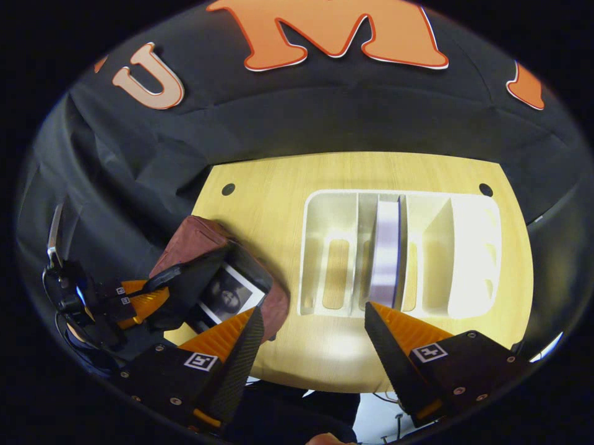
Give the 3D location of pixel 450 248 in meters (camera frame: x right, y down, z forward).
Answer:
(0.244, 0.045, 0.245)

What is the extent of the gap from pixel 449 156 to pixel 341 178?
0.37 meters

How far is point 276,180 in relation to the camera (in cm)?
60.2

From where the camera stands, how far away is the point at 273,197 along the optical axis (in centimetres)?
57.2

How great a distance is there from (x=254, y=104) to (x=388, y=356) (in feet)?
1.68

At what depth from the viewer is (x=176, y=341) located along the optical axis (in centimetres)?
43.4

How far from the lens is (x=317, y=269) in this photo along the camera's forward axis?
1.314 feet

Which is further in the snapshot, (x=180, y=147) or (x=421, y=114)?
(x=180, y=147)

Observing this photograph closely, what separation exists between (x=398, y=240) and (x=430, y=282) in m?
0.20

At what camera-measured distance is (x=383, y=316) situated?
107mm

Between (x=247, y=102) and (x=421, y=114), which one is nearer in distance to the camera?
(x=421, y=114)

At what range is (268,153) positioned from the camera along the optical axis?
1.972 ft

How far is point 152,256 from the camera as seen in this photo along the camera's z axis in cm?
84.3

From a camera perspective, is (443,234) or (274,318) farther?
(274,318)

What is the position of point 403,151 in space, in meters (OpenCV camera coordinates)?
(0.298, -0.233, 0.474)

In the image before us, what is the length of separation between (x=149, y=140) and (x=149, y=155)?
7.2 centimetres

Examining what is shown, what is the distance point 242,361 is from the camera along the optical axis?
0.08m
